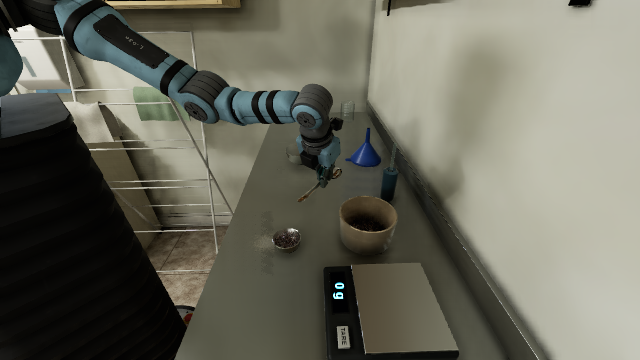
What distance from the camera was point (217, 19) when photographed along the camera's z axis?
124.3cm

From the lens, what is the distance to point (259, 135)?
1.57 metres

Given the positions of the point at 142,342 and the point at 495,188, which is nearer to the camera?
the point at 495,188

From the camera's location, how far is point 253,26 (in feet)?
4.14

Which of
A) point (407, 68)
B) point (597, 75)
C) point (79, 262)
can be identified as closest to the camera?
point (597, 75)

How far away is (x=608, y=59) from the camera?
0.869 ft

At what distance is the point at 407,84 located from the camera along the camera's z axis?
2.740 ft

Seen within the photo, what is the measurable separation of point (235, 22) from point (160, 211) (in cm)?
141.2

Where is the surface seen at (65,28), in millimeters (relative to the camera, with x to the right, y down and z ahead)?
(-428, -255, 424)

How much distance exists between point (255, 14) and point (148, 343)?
1.38m

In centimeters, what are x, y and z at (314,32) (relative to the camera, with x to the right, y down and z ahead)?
(-2.8, -74.9, 128.3)

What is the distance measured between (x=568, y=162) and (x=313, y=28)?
1263 mm

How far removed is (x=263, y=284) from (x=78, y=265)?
370 millimetres

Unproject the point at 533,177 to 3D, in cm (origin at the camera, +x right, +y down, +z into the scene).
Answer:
(30.4, -0.4, 36.0)

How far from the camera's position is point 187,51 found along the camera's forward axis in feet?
4.31

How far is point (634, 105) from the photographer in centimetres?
24.4

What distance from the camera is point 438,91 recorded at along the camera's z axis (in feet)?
2.06

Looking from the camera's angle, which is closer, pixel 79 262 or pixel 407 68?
pixel 79 262

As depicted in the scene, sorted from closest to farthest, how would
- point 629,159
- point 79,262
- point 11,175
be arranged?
point 629,159 < point 11,175 < point 79,262

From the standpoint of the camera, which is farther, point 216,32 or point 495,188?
point 216,32

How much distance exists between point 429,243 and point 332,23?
1164 millimetres

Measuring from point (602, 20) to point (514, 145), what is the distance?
170 mm

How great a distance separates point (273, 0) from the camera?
1.21 meters
